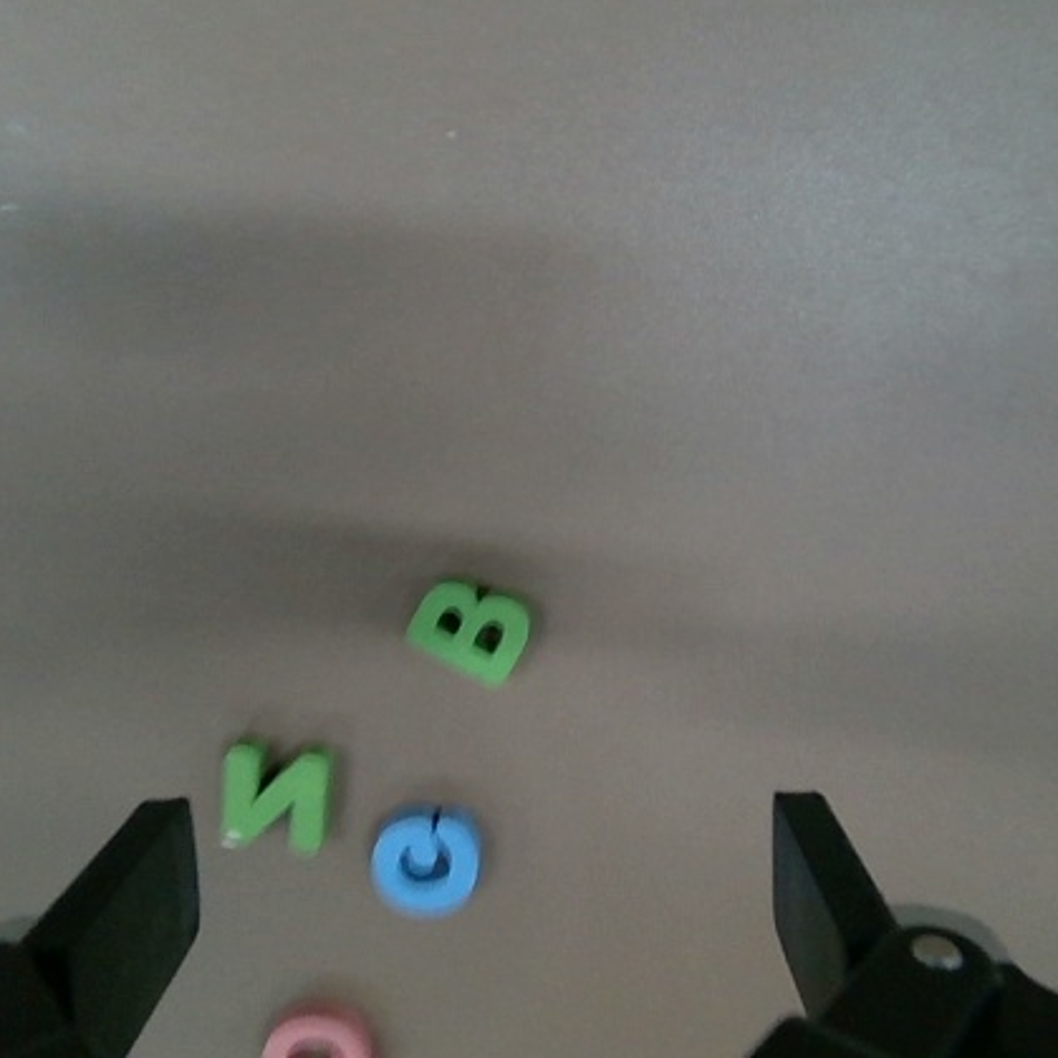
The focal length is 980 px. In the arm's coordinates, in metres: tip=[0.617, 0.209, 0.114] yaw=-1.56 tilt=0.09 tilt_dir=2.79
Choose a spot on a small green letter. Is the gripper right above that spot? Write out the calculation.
Small green letter: pixel (468, 627)
Spot straight below the gripper: (519, 583)
Error right in the image ≈ -0.014 m
Error up in the image ≈ -0.010 m
Image right, in the arm's axes = (cos(yaw), sin(yaw)) = (cos(-1.56), sin(-1.56)) = (0.011, -1.000)
Image up, in the arm's axes = (-sin(yaw), cos(yaw)) = (1.000, 0.011)
Move = error right × image right + error up × image up = -0.014 × (0.011, -1.000) + (-0.010) × (1.000, 0.011) = (-0.010, 0.014) m
Goal = tip + move = (0.617, 0.209) + (-0.010, 0.014) = (0.607, 0.223) m
Length of the move = √((-0.010)² + 0.014²) = 0.017 m
Lined up (within 0.02 m)? 0.017 < 0.02, so yes
